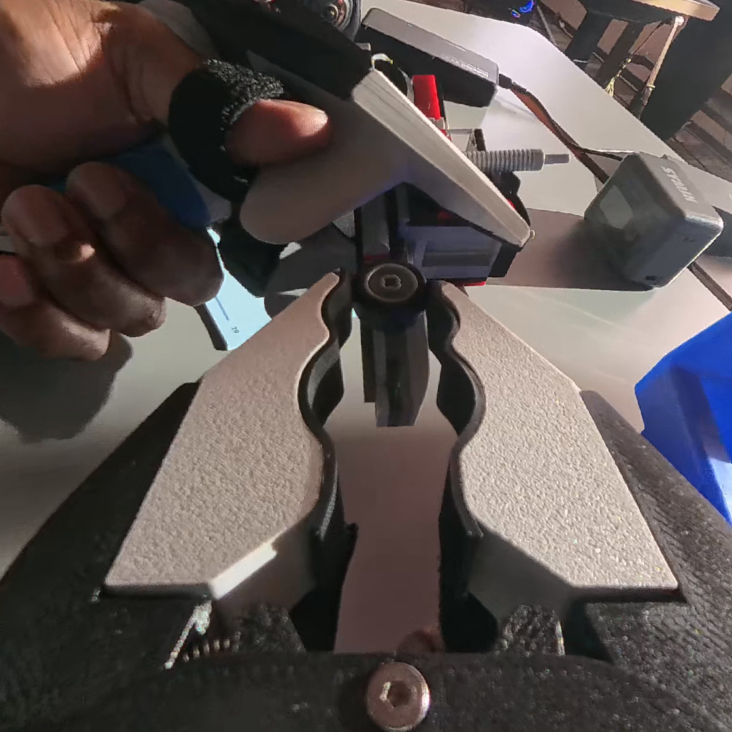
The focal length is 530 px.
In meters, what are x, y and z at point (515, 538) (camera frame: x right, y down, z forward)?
(0.020, 0.023, 0.070)

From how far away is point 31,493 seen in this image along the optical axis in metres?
0.170

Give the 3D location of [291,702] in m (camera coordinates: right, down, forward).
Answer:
(-0.007, 0.032, 0.052)

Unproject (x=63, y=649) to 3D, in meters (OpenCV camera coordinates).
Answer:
(-0.033, 0.030, 0.061)

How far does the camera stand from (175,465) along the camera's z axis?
0.082 m

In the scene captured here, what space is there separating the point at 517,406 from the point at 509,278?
235 mm

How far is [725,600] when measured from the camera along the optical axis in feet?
0.206

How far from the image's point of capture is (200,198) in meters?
0.169

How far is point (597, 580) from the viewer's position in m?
0.065

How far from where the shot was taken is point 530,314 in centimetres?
29.6

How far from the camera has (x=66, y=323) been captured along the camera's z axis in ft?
0.536

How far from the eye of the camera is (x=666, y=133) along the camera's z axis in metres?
1.722

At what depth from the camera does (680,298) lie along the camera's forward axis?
35.7cm
